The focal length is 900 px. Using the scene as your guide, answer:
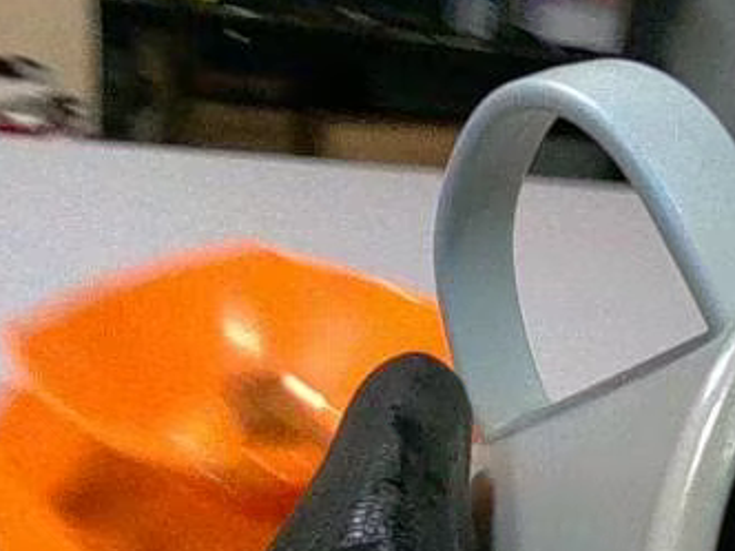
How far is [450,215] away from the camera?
10.8 cm

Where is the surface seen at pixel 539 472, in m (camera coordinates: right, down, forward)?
(0.016, 0.018, 0.080)

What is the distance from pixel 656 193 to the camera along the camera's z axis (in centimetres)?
7.2

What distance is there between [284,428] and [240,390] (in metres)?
0.03

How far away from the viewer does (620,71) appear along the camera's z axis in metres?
0.08

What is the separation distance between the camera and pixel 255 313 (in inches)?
16.74

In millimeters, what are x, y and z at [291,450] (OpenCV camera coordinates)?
(-30, 70, 365)

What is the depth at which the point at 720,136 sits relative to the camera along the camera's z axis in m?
0.08

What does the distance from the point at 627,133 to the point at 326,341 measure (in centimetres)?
34.7

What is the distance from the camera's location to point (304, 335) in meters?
0.42

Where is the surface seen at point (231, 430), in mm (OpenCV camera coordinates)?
(-56, 65, 383)

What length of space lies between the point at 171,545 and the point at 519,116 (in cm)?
26.8

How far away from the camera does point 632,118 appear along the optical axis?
7.7cm

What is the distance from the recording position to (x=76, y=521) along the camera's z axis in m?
0.33

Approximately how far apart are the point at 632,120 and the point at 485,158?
0.03 metres

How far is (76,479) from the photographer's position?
35.2 cm
